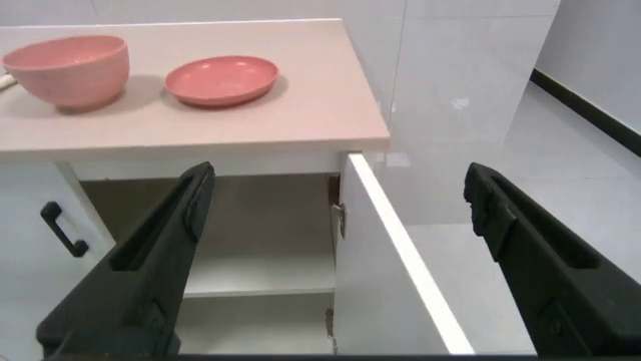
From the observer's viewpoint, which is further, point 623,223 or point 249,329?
point 623,223

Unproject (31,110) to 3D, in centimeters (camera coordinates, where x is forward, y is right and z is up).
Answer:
(45.5, -40.0, 10.1)

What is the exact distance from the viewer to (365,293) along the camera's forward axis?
414 mm

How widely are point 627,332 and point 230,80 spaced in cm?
53.6

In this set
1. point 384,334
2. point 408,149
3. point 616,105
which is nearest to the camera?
point 384,334

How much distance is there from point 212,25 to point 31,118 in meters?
0.484

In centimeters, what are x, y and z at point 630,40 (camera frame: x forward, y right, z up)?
(137.0, 133.3, 60.5)

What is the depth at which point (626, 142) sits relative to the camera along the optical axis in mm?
1451

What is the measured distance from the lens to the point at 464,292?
1.026m

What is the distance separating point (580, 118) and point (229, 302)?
1.902 m

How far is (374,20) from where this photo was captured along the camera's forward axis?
0.848 meters

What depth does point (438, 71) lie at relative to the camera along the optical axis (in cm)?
94.6

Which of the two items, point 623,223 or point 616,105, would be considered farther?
point 616,105

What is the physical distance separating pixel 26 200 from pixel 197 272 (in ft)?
1.029

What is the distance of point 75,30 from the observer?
31.33 inches

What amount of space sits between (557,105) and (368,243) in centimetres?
193.8

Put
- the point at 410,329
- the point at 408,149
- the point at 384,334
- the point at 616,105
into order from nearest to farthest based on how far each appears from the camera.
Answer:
1. the point at 410,329
2. the point at 384,334
3. the point at 408,149
4. the point at 616,105

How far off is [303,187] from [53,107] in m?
0.521

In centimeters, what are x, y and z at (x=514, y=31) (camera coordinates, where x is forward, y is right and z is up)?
(86.9, 53.2, 40.7)

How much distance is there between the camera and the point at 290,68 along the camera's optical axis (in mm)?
556

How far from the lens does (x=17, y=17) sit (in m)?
0.832

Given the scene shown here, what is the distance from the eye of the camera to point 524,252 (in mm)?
89

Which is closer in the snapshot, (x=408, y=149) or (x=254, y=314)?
(x=254, y=314)
